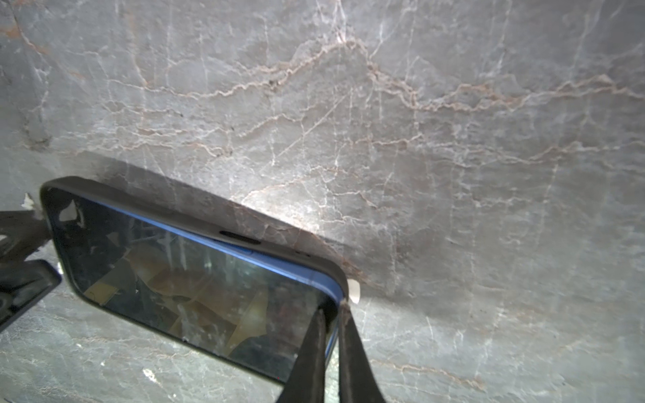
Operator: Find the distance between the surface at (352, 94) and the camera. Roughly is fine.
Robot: About 9 centimeters.
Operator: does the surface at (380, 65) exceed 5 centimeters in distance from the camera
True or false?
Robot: True.
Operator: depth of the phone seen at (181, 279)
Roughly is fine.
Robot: About 11 centimeters.
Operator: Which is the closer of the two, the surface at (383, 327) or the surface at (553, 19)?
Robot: The surface at (553, 19).
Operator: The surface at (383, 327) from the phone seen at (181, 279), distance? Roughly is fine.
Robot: About 10 centimeters.
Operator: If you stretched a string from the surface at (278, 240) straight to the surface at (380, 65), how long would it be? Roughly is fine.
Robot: About 8 centimeters.
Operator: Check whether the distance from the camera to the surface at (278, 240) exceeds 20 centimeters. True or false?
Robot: False.
